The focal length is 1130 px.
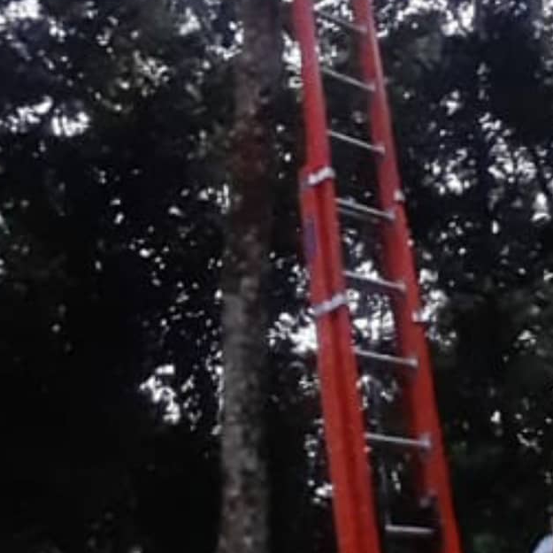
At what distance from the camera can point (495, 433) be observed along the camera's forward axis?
7202 millimetres

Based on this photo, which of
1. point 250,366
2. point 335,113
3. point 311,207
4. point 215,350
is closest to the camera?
point 311,207

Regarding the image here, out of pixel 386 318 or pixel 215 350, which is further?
pixel 215 350

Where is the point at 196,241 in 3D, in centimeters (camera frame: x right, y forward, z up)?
(-55, 783, 24)

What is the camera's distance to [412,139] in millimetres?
7636

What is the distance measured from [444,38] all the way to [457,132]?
2.17 feet

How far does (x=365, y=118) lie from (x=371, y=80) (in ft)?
5.30

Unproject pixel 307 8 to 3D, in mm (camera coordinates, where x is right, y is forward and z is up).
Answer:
(121, 4347, 1034)

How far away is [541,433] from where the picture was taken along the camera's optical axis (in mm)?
7048

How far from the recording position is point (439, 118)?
779 centimetres

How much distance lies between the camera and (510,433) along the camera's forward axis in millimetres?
7118

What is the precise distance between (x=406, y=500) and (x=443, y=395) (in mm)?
3296

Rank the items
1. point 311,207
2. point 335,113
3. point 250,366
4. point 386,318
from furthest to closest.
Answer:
point 335,113 → point 386,318 → point 250,366 → point 311,207

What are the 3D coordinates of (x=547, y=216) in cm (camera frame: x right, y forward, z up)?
(190, 784, 42)

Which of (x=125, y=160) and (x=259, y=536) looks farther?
(x=125, y=160)

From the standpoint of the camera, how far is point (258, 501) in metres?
4.40

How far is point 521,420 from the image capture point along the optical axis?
7102 millimetres

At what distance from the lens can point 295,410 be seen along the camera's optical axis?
24.8 ft

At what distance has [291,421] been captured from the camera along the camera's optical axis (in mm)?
7552

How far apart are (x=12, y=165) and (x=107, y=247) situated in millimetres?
838

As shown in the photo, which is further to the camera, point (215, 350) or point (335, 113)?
point (215, 350)

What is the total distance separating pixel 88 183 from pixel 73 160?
18 cm

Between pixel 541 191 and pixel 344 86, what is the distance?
2233 millimetres
